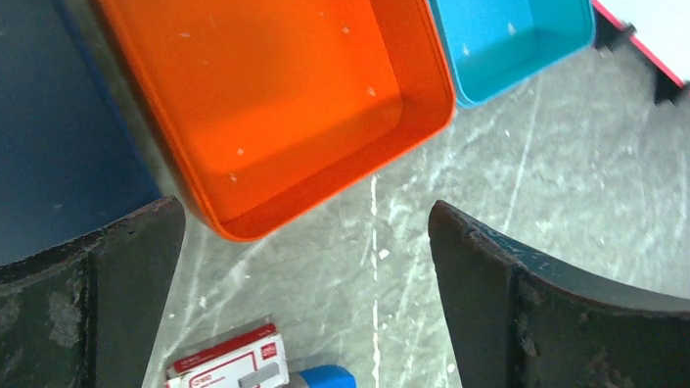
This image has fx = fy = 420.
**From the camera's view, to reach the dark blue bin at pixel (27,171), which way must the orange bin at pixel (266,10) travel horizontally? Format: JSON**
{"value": "left"}

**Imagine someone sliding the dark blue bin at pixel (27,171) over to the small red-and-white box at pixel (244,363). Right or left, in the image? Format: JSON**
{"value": "right"}

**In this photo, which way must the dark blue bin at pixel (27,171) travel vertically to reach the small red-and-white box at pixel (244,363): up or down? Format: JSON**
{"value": "down"}

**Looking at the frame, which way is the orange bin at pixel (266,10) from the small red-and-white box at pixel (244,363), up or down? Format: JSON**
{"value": "up"}

